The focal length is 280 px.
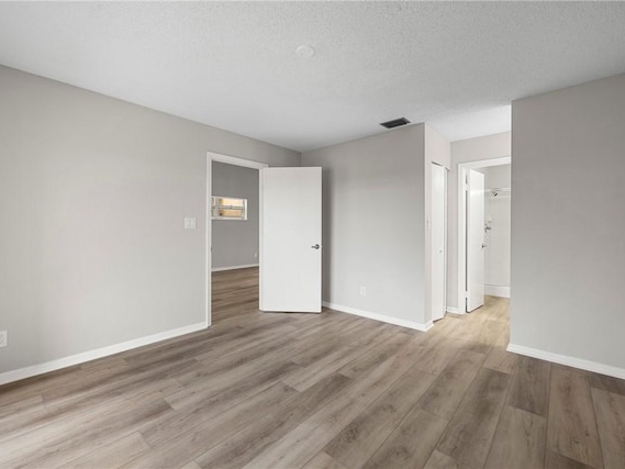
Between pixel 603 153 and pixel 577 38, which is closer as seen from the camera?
pixel 577 38

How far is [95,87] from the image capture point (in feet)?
8.40

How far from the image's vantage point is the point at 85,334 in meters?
2.59

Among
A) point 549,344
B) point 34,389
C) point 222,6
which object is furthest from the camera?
point 549,344

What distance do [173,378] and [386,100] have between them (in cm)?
314

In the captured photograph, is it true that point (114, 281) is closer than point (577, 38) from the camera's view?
No

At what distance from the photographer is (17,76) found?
7.45 feet

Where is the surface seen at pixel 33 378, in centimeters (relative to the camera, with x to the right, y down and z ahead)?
(-225, 116, 230)

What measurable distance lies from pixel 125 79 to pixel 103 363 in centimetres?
250

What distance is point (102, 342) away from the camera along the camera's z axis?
2691mm

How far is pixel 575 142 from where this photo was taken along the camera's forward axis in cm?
247

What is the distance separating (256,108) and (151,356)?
106 inches

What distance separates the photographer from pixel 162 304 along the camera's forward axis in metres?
3.10

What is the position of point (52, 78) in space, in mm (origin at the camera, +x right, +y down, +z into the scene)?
(-2205, -1320, 2414)

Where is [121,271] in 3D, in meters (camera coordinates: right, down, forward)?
(-1.88, 0.37, 2.81)

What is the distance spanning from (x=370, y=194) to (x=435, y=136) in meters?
1.08

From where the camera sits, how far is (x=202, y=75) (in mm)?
2364

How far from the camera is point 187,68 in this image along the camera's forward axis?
227 centimetres

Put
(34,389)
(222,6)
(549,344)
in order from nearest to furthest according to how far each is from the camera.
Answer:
(222,6) < (34,389) < (549,344)

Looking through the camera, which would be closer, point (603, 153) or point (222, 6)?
point (222, 6)

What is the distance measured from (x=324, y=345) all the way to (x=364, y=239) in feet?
5.17

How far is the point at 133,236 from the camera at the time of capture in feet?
9.46

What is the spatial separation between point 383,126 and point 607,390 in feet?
10.3
